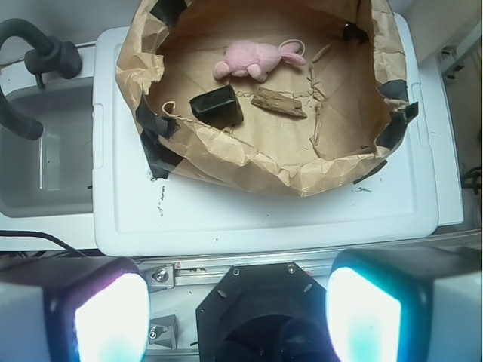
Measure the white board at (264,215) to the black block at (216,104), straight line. The straight-line distance between the white board at (264,215) and the black block at (216,104) is 0.135 meters.
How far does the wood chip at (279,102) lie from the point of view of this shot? The photo places the wood chip at (279,102) at a depth of 0.300 meters.
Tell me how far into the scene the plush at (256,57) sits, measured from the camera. Looking through the camera, the plush at (256,57) is about 0.271 meters away.
